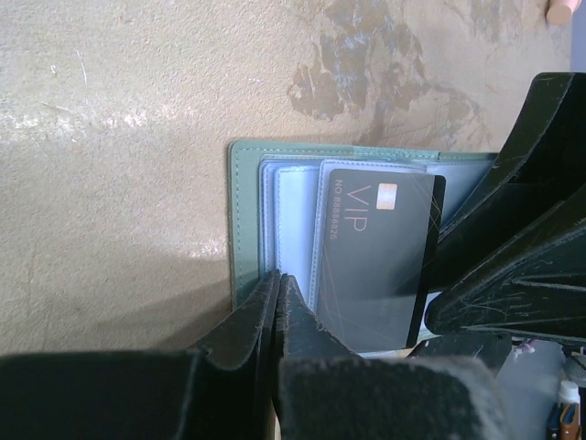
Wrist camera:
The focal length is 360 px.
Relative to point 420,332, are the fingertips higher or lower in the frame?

Higher.

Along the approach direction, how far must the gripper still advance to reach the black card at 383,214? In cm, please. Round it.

2 cm.

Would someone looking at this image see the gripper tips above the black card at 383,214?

No.

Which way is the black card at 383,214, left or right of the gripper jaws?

Right.

